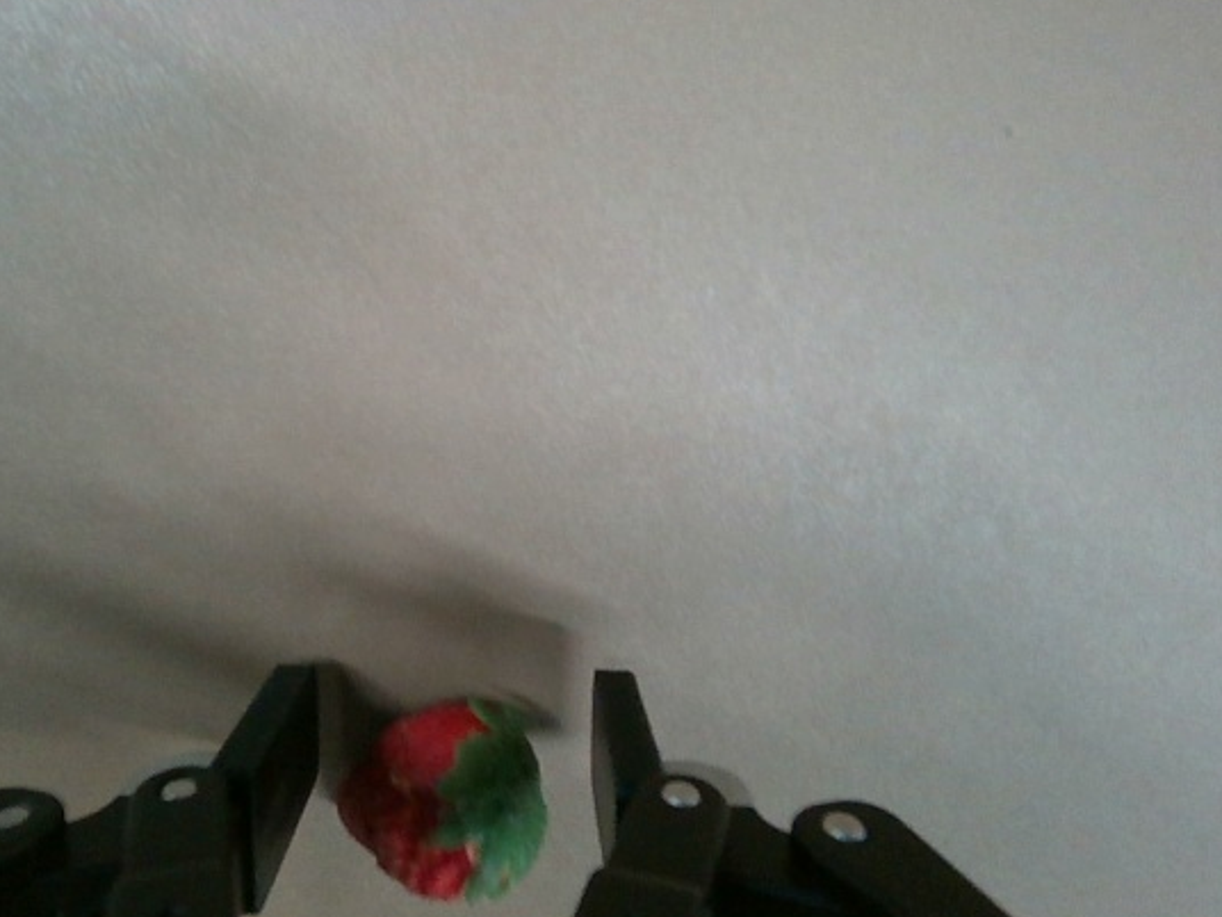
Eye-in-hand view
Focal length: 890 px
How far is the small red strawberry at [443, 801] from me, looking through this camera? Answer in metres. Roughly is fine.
0.14 m
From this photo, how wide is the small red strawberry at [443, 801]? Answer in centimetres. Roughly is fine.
3 cm
